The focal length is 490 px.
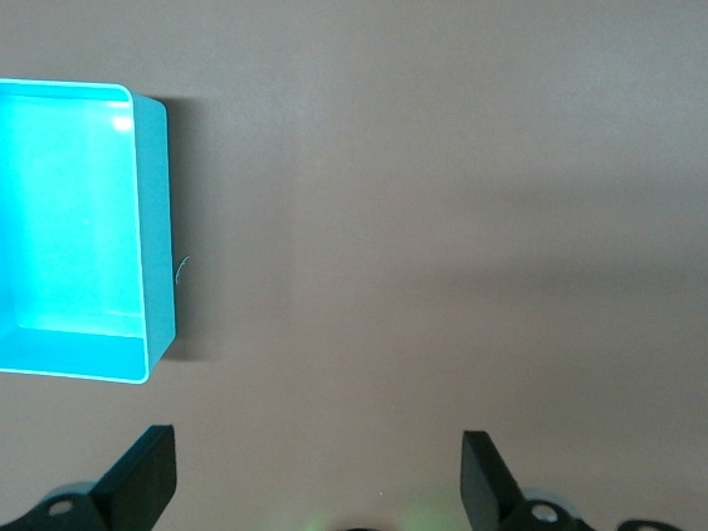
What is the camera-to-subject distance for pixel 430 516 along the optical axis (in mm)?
696

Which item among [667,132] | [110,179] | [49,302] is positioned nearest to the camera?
[667,132]

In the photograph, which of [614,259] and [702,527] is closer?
[614,259]

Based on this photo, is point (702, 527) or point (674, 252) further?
point (702, 527)

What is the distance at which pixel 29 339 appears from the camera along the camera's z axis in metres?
0.629

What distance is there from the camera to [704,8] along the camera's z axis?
0.521 meters

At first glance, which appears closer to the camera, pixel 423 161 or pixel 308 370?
pixel 423 161

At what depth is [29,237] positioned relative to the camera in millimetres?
623

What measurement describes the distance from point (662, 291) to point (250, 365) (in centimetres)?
53.0

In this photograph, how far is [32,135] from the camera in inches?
23.22

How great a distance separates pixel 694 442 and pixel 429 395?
1.185 feet

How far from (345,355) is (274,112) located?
1.032 feet

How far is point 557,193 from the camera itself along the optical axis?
0.575m

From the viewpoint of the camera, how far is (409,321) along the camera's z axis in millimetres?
623

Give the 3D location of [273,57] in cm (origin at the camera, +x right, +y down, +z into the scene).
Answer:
(-9.1, -23.5, 55.2)

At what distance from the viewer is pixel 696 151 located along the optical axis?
1.825 feet

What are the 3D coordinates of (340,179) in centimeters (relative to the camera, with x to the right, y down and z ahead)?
(-1.7, -10.2, 58.3)

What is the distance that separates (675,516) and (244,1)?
87.3 centimetres

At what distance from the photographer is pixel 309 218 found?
0.596 metres

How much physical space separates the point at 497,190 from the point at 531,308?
0.512 ft

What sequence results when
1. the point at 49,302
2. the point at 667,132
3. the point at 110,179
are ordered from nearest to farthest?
the point at 667,132 < the point at 110,179 < the point at 49,302

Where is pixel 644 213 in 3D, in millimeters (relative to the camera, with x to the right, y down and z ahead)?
(343, -62, 576)

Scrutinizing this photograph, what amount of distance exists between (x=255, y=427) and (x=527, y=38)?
0.592 metres
